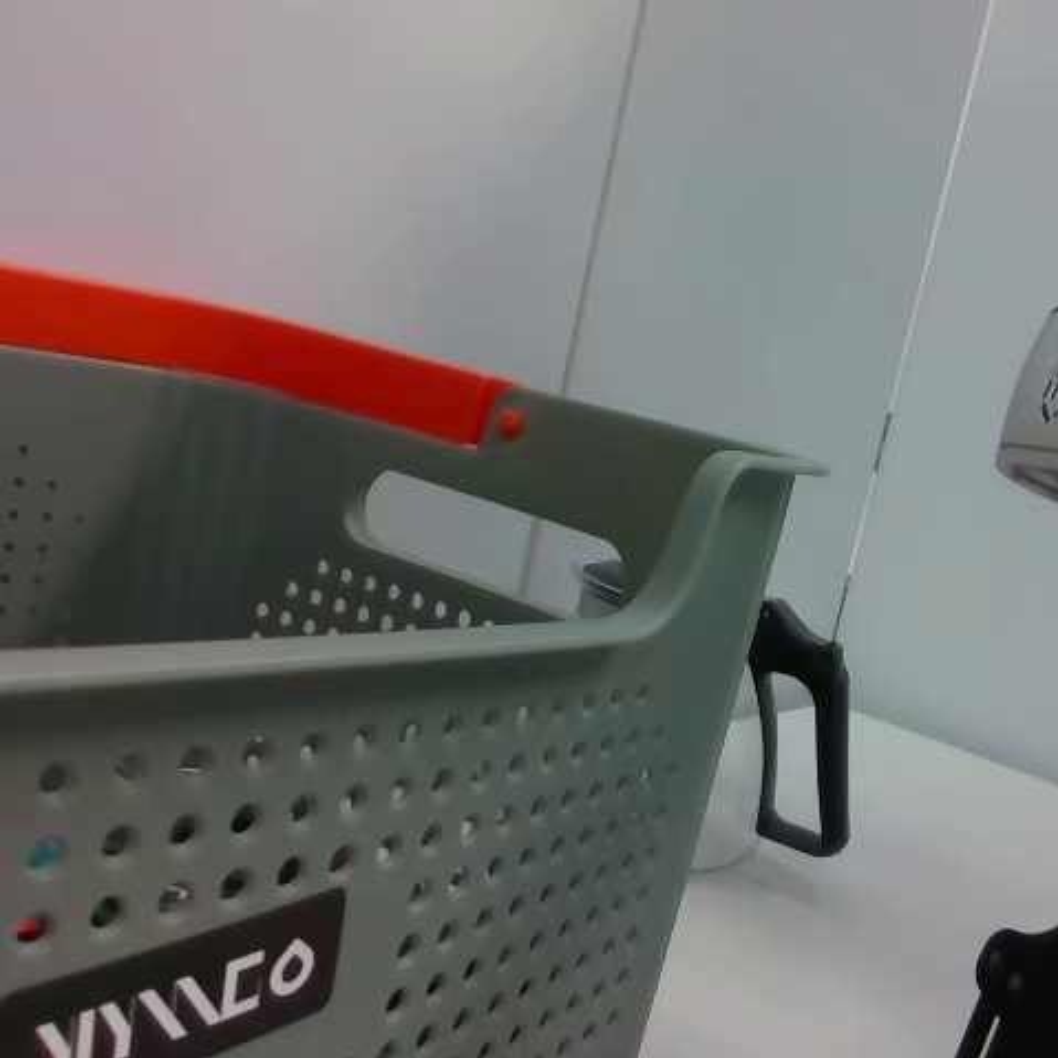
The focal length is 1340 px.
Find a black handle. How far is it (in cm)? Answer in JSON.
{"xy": [787, 650], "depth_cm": 56.6}
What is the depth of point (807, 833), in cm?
57.9
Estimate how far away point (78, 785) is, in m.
0.175
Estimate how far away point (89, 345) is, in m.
0.424
